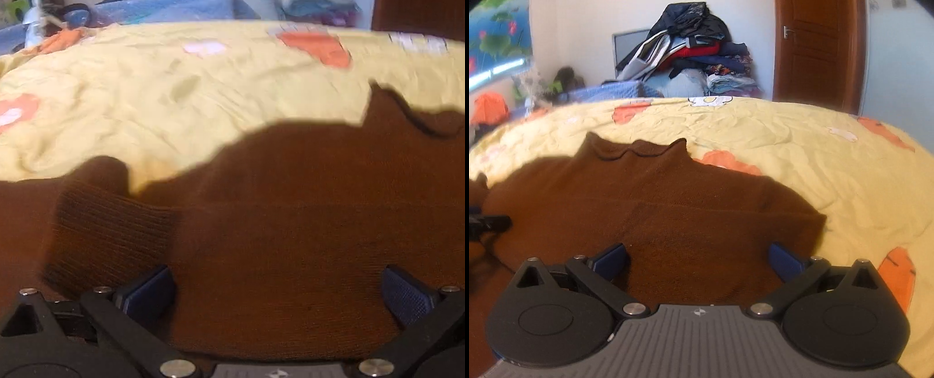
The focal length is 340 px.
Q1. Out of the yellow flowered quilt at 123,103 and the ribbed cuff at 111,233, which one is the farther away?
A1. yellow flowered quilt

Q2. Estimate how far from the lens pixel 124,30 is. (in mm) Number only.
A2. 534

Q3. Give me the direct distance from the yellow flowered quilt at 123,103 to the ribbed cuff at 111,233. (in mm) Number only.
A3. 177

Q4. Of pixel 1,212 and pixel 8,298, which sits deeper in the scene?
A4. pixel 1,212

